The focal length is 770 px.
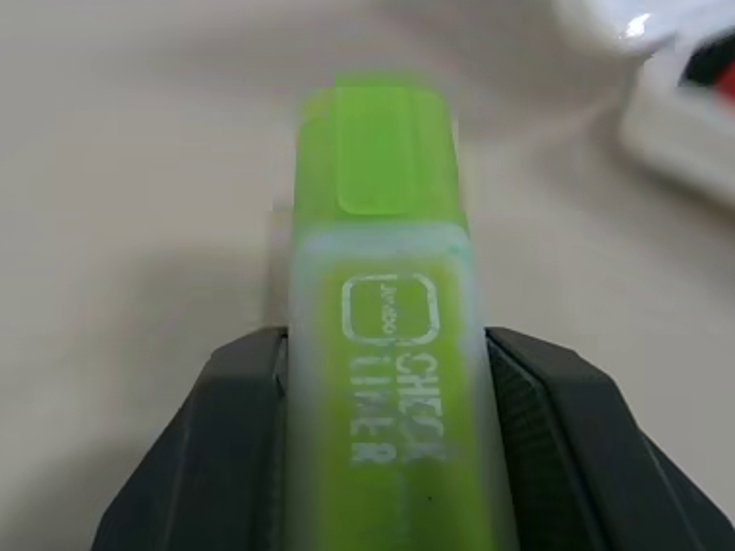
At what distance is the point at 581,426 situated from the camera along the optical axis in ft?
0.243

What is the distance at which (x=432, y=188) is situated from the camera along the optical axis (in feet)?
0.366

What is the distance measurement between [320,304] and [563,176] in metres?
0.097

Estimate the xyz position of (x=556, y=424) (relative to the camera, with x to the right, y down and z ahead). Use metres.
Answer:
(0.019, 0.015, 0.076)

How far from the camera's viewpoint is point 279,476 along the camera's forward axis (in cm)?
7.6

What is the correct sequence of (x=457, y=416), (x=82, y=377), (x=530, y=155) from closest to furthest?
(x=457, y=416) → (x=82, y=377) → (x=530, y=155)

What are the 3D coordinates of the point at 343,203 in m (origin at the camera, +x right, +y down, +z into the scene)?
(-0.004, -0.010, 0.109)

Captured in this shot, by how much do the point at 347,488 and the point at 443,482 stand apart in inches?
0.40

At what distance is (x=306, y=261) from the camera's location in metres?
0.102

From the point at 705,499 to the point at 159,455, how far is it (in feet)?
0.161

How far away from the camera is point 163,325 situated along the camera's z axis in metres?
0.129

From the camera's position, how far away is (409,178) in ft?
0.370

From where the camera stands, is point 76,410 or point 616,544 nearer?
point 616,544

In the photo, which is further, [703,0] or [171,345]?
[703,0]

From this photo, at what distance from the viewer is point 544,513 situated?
7.3 centimetres

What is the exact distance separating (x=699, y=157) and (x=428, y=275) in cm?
9.7

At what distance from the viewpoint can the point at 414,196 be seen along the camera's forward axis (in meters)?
0.110

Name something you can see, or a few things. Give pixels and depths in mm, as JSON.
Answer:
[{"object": "green highlighter", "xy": [397, 403], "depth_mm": 86}]
